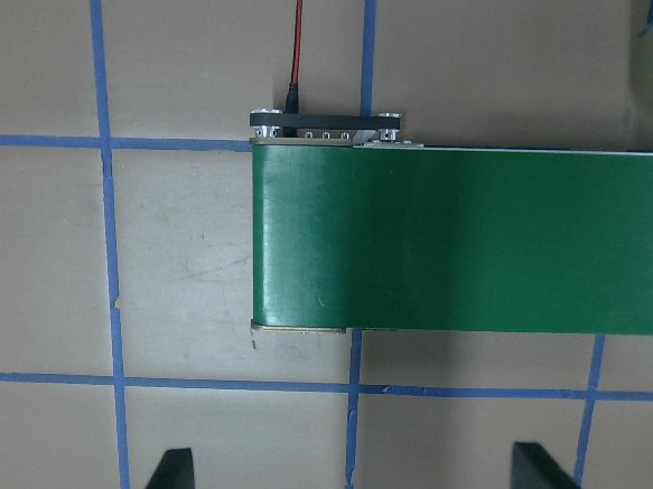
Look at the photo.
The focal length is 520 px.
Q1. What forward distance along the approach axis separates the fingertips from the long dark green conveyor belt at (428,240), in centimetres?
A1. 26.9 centimetres

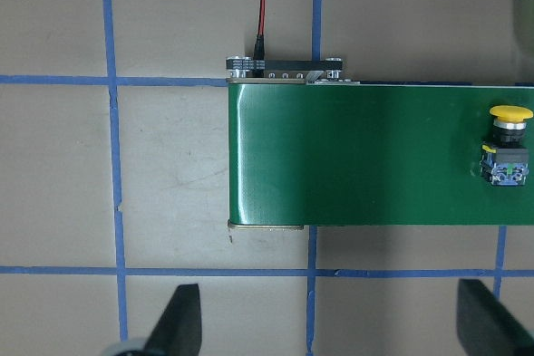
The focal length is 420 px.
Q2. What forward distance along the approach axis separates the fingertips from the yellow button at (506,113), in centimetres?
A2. 27.3 centimetres

